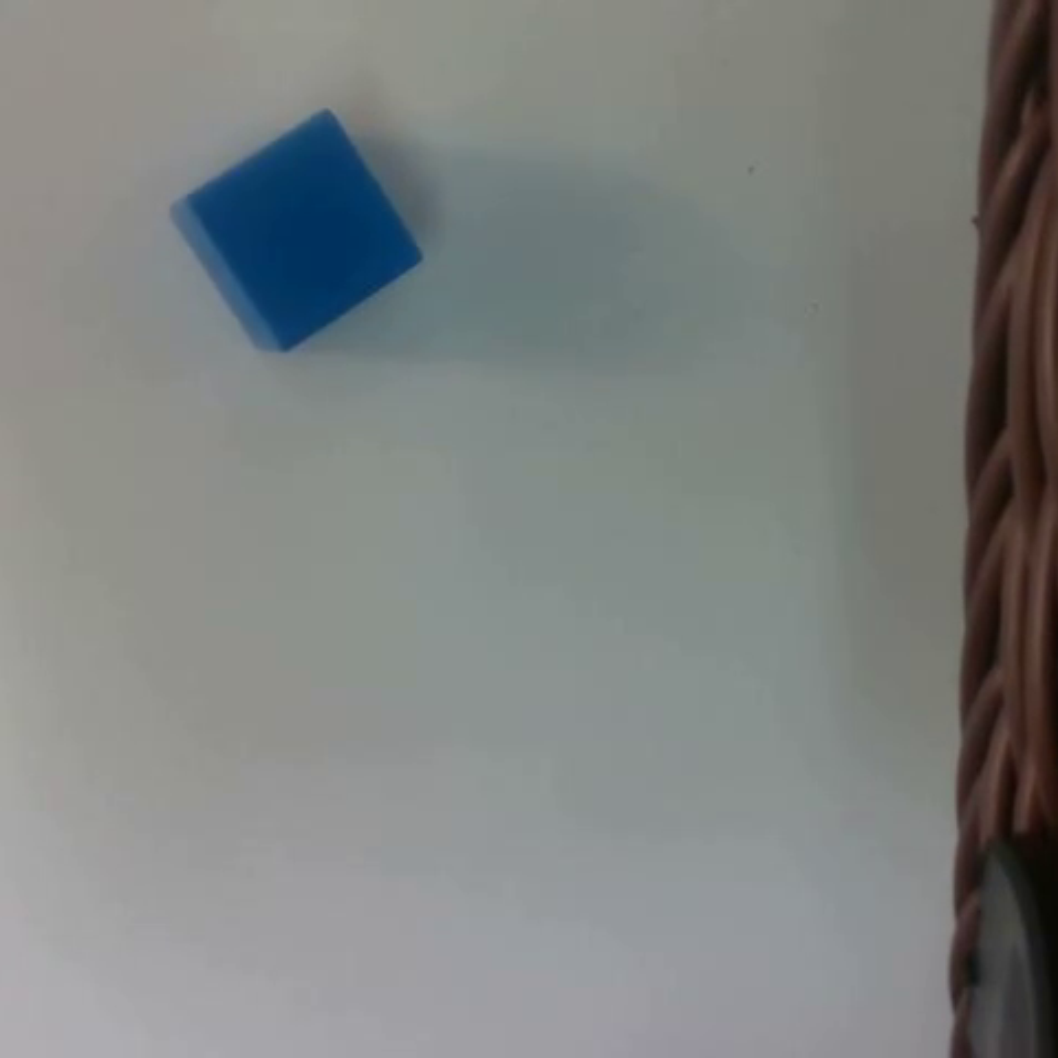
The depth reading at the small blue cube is 0.237 m.
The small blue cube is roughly 0.035 m across.
